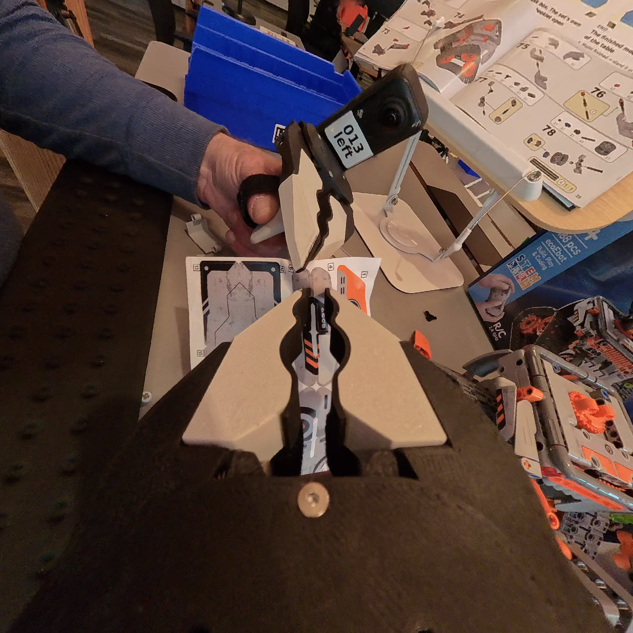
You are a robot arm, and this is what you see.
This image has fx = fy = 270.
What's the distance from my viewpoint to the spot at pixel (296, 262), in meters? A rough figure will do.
0.15 meters
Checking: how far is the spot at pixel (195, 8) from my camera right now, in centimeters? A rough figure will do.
201 centimeters
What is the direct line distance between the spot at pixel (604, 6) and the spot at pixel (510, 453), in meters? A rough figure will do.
0.49 meters
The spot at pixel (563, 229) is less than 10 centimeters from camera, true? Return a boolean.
false
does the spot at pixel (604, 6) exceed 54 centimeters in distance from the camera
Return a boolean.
false
